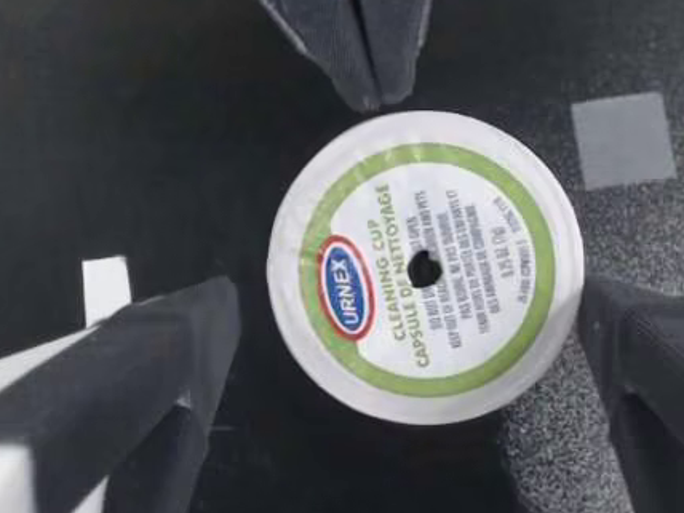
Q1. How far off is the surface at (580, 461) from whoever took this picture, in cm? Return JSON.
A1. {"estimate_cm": 18.9}

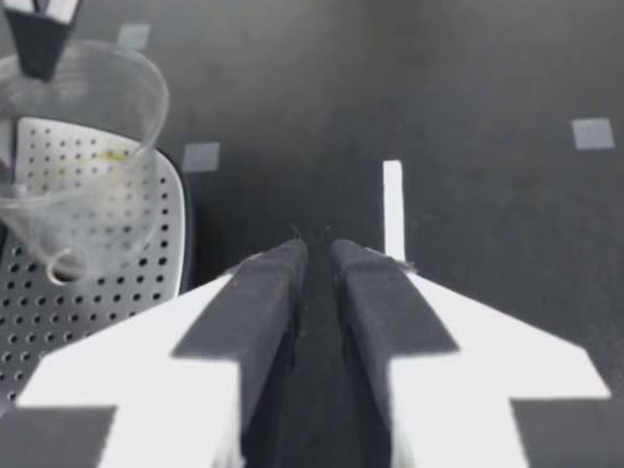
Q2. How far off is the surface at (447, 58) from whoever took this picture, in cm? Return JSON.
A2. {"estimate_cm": 43.1}

